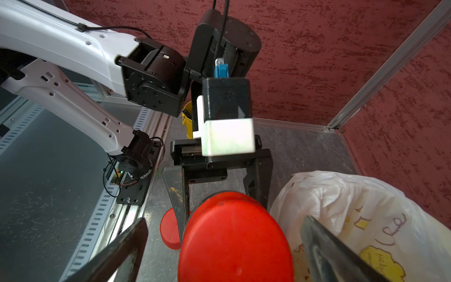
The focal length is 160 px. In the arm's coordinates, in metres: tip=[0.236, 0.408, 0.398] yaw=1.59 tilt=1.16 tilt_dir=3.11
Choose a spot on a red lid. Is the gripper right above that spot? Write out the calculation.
Red lid: pixel (235, 247)
Where the gripper would land: (223, 228)
Error right in the picture ≈ 0.006 m
Error up in the picture ≈ -0.009 m
Picture right, in the arm's axes = (cos(yaw), sin(yaw)) = (cos(1.59), sin(1.59)) = (-0.019, 1.000)
Picture up, in the arm's axes = (-sin(yaw), cos(yaw)) = (-1.000, -0.019)
Move = error right * picture right + error up * picture up = 0.006 * (-0.019, 1.000) + (-0.009) * (-1.000, -0.019) = (0.009, 0.006) m
Target = tip + move = (0.236, 0.408) + (0.009, 0.006) = (0.245, 0.414) m
Distance to move = sqrt(0.009^2 + 0.006^2) = 0.011 m
Lined up (within 0.02 m)? 0.011 < 0.02, so yes
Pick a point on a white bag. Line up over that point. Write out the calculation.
White bag: pixel (379, 223)
Where the gripper would land: (223, 228)
Error right in the picture ≈ 0.239 m
Error up in the picture ≈ 0.036 m
Picture right, in the arm's axes = (cos(yaw), sin(yaw)) = (cos(1.59), sin(1.59)) = (-0.019, 1.000)
Picture up, in the arm's axes = (-sin(yaw), cos(yaw)) = (-1.000, -0.019)
Move = error right * picture right + error up * picture up = 0.239 * (-0.019, 1.000) + 0.036 * (-1.000, -0.019) = (-0.041, 0.238) m
Target = tip + move = (0.236, 0.408) + (-0.041, 0.238) = (0.195, 0.646) m
Distance to move = sqrt((-0.041)^2 + 0.238^2) = 0.242 m
Lined up already (within 0.02 m)? 0.242 >= 0.02, so no
